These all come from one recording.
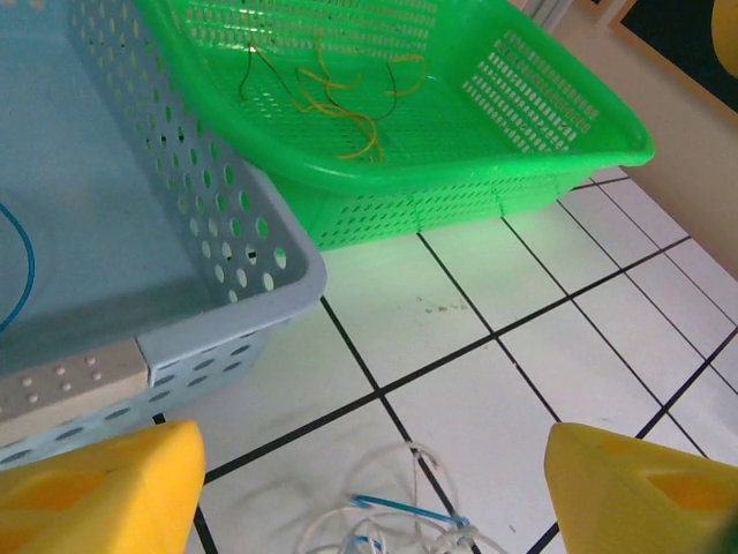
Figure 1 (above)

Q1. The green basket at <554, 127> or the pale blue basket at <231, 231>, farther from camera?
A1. the green basket

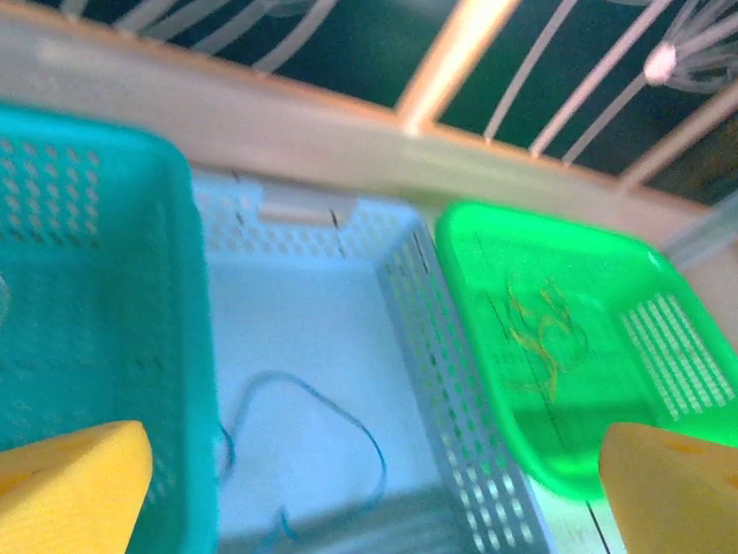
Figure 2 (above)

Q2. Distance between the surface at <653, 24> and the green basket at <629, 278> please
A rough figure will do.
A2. 29cm

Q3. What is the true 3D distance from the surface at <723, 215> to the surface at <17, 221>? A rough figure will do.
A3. 90cm

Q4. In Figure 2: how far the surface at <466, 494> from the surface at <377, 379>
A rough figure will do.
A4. 11cm

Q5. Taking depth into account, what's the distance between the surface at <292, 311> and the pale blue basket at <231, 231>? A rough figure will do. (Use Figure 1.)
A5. 7cm

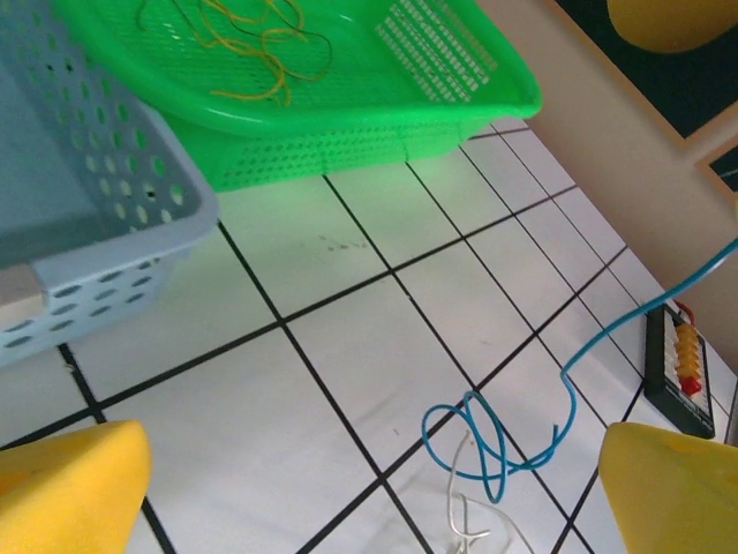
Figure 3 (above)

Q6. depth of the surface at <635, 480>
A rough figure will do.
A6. 8cm

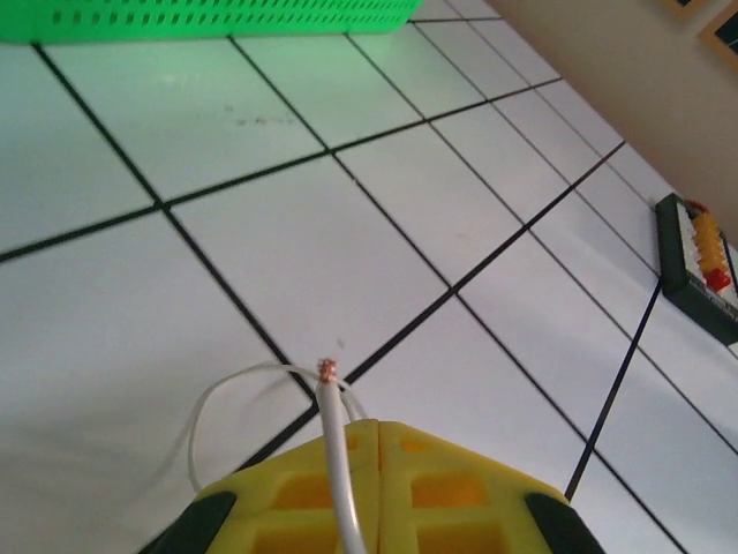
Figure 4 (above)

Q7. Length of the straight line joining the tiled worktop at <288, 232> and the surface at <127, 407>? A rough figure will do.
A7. 10cm

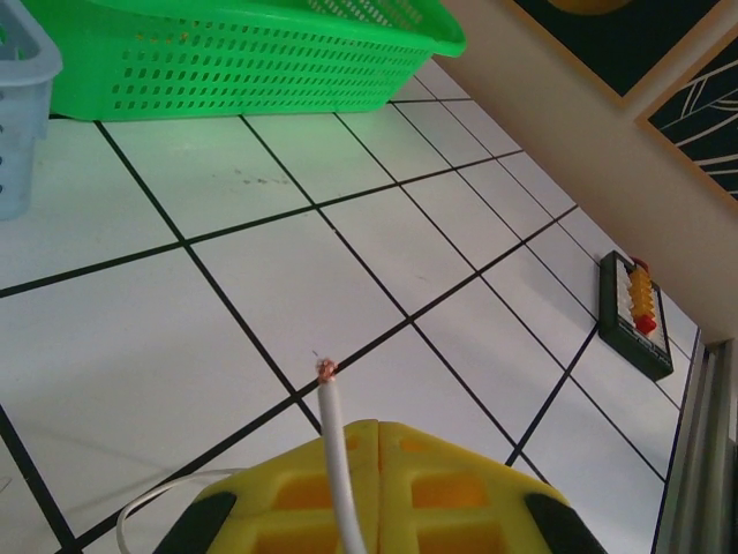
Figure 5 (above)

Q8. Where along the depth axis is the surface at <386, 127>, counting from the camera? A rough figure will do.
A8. 44cm

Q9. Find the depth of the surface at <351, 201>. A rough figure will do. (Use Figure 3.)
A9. 34cm

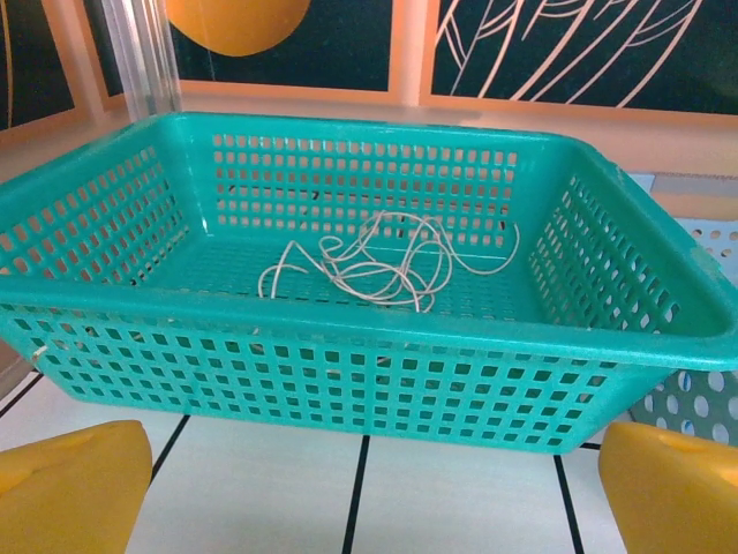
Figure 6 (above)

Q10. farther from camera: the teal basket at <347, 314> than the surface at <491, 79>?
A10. no

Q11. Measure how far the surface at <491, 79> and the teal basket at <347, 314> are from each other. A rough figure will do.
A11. 36cm

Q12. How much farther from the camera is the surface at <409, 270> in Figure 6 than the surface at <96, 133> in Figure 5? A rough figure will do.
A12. 11cm

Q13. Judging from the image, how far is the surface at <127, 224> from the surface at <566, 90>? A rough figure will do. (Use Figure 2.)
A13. 42cm

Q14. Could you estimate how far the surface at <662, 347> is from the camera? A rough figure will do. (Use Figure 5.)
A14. 41cm

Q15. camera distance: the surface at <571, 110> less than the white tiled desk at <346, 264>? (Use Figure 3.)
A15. no

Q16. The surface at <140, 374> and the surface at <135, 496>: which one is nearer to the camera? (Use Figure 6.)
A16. the surface at <135, 496>

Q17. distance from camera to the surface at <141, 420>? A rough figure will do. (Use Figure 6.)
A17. 24cm

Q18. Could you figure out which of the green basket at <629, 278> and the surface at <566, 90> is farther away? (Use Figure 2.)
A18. the green basket at <629, 278>

